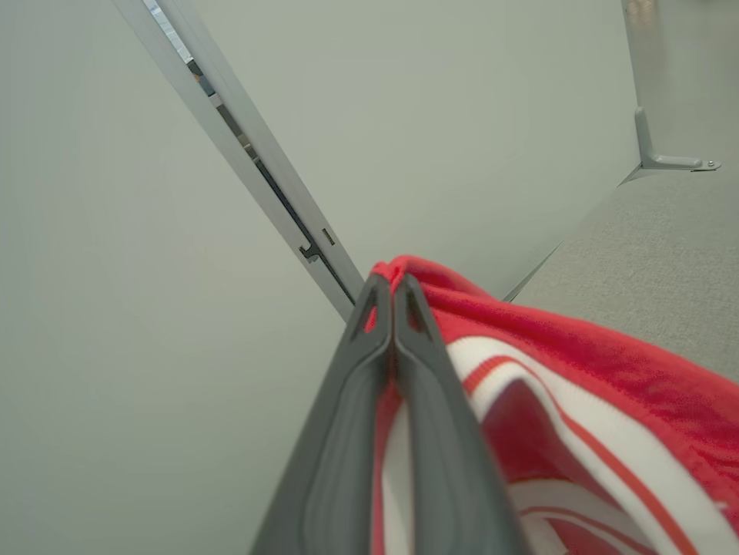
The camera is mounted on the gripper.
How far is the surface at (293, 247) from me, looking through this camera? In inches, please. 25 in
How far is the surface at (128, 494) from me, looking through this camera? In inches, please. 23 in
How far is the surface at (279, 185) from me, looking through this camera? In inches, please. 24 in
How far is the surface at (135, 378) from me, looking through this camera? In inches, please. 22 in
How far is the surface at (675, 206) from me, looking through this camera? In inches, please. 21 in
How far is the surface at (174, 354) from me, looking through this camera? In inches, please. 22 in
